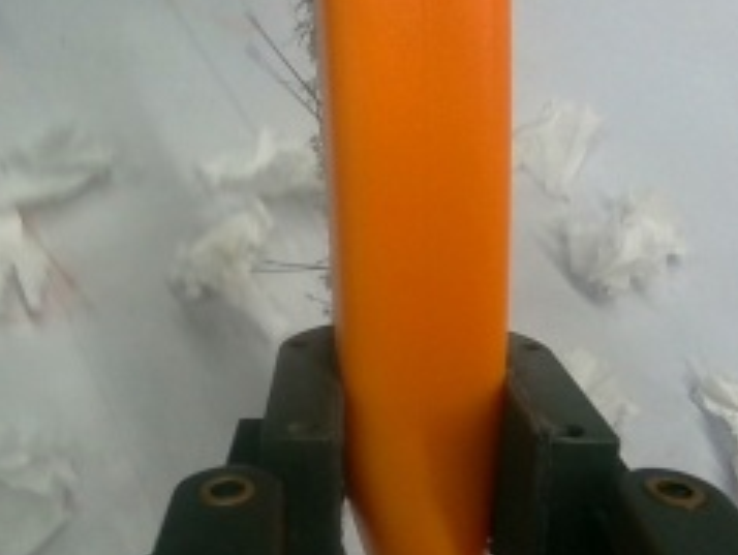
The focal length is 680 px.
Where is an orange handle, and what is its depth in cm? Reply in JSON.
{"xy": [410, 29], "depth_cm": 7.6}
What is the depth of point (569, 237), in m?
0.253
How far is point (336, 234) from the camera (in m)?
0.087
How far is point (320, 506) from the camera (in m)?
0.078
